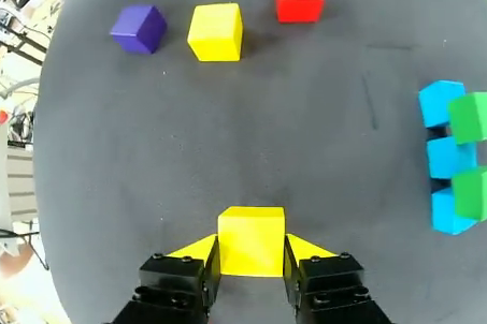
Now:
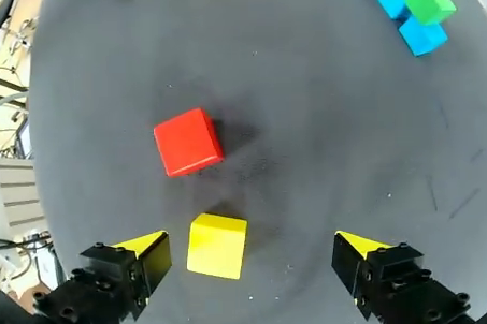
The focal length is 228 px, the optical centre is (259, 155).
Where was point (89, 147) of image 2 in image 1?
[87, 232]
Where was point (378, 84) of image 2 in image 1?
[374, 263]
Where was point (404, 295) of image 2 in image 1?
on the gripper
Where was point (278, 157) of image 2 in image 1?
[249, 309]
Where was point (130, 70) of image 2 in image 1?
[126, 178]
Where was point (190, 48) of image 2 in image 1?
[188, 182]
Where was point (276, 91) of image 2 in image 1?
hidden
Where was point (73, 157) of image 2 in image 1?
[73, 230]
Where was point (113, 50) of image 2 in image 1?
[111, 141]
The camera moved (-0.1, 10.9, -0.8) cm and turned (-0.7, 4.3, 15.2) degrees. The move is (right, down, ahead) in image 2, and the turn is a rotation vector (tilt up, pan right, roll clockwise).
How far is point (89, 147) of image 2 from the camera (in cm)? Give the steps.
In image 1: (87, 232)
Lens distortion: too large to triangulate
Depth ≈ 14.5 cm
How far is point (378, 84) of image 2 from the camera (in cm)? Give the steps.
In image 1: (374, 263)
Lens distortion: too large to triangulate
Depth ≈ 15.2 cm
